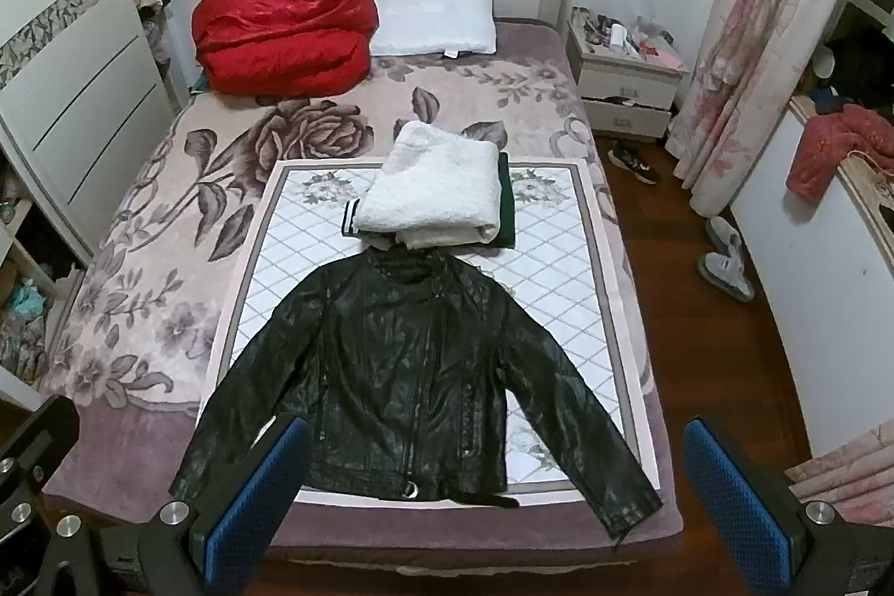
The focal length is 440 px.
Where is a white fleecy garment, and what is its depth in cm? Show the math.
Position in the image: (435, 193)
Endpoints: (378, 174), (499, 209)
Apparent size = √((499 - 378)² + (209 - 174)²) = 126 px
Actual size ≈ 27.1 cm
Depth = focal length · actual size / apparent size = 440 · 27.1 / 126 = 94.6 cm
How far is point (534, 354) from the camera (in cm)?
83.8
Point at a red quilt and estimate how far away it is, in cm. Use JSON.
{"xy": [287, 28], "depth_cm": 110.1}
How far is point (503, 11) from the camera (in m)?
1.667
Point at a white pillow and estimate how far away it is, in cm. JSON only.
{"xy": [427, 21], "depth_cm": 146.4}
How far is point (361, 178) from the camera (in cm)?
108.4
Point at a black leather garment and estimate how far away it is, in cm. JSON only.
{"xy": [399, 352], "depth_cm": 82.9}
